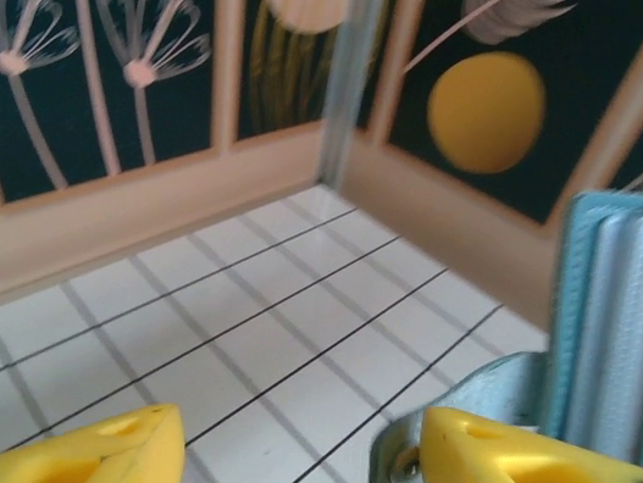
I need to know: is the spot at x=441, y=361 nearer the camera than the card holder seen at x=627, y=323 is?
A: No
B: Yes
A: No
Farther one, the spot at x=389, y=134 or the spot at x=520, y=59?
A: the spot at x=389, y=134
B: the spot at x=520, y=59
A: the spot at x=389, y=134
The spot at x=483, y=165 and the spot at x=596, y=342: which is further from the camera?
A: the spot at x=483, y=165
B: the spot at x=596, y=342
A: the spot at x=483, y=165
